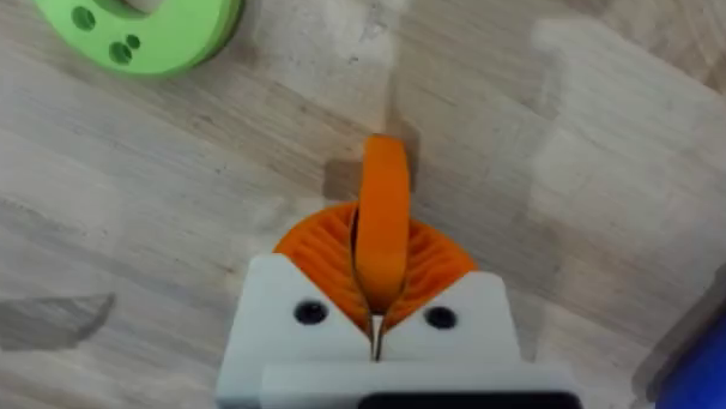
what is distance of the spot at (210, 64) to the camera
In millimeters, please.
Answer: About 216 millimeters
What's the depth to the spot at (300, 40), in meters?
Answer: About 0.209 meters
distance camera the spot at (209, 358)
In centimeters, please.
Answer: About 29.8 centimeters
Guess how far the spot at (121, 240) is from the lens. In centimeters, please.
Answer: About 26.2 centimeters
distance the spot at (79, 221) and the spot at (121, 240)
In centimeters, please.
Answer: About 2.6 centimeters
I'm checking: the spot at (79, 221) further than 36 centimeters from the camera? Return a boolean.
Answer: False
